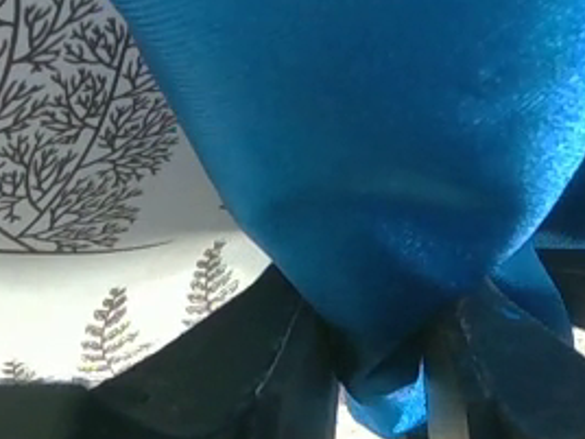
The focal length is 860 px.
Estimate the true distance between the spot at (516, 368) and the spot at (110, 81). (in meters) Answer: 0.061 m
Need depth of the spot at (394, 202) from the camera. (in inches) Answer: 4.2 in
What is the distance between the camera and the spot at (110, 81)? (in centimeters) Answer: 11.0 cm
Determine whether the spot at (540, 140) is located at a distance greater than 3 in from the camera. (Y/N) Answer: Y
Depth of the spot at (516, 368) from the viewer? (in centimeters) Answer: 8.2 cm
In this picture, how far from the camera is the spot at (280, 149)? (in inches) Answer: 4.0 in
